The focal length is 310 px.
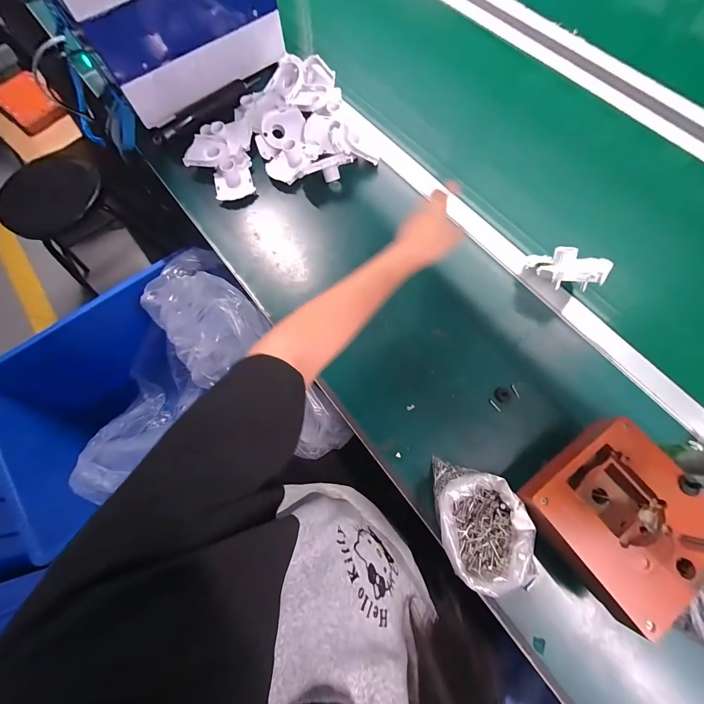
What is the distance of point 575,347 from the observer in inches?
18.28

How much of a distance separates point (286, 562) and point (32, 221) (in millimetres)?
1290

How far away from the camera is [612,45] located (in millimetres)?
893

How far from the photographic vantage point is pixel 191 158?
22.15 inches

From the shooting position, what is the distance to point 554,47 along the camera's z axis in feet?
2.266

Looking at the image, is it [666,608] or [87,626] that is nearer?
[87,626]

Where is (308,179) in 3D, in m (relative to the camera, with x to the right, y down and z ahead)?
(-0.080, -0.314, 0.572)

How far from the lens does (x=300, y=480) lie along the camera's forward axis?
0.499 meters

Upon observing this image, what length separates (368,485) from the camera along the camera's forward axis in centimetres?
53.2

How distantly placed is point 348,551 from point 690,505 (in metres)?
0.353

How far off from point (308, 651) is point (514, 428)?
1.122ft

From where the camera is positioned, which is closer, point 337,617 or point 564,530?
point 337,617

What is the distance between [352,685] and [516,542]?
227mm

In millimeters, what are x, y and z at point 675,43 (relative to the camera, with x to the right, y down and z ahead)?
(848, -808, 823)

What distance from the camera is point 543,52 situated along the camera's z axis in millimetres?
702

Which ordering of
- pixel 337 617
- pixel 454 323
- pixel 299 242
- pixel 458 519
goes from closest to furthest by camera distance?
1. pixel 337 617
2. pixel 458 519
3. pixel 454 323
4. pixel 299 242

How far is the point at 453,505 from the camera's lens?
14.22 inches

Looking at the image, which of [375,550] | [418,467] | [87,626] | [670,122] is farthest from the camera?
[670,122]

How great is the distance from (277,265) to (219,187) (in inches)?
7.25

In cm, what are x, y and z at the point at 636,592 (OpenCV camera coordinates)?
(27.4, 23.3, 30.3)

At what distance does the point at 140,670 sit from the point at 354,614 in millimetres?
149

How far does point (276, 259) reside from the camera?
0.531 meters

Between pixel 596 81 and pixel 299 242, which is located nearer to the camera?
pixel 299 242
